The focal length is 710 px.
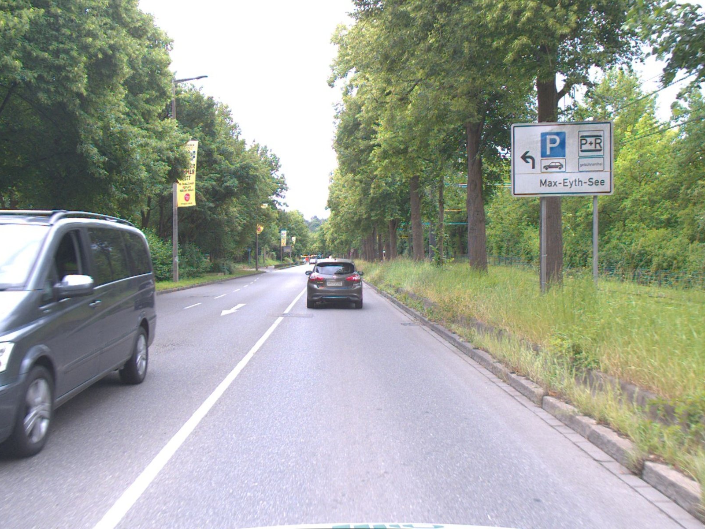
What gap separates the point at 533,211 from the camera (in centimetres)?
7229

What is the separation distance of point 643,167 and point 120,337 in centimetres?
4446

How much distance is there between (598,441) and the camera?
20.0 feet

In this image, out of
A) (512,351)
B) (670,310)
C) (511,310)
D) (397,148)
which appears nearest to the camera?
(670,310)

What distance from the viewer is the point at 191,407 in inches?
289

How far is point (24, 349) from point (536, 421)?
463 cm

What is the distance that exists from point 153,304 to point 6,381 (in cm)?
384

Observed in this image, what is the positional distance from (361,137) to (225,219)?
21.5m

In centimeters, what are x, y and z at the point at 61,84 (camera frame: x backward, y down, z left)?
(-1826, -442, 747)

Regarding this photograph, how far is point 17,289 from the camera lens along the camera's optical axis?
20.5 ft

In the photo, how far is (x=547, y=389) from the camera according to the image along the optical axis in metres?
7.71

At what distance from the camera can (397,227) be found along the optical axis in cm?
5539

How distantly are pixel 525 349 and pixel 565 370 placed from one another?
156 cm

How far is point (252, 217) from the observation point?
64.6 m

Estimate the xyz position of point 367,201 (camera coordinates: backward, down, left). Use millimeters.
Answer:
(-53267, -4491, -1100)

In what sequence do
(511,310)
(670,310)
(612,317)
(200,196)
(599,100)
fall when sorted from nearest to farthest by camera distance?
(670,310) → (612,317) → (511,310) → (599,100) → (200,196)

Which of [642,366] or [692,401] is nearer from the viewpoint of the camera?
[692,401]

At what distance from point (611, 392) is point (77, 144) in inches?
813

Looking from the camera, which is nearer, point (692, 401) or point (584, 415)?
point (692, 401)

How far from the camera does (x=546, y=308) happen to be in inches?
381

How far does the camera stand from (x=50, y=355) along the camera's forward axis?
5.79 metres

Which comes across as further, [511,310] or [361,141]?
[361,141]

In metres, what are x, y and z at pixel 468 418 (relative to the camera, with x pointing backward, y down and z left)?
(-6.86, 1.41, -1.12)
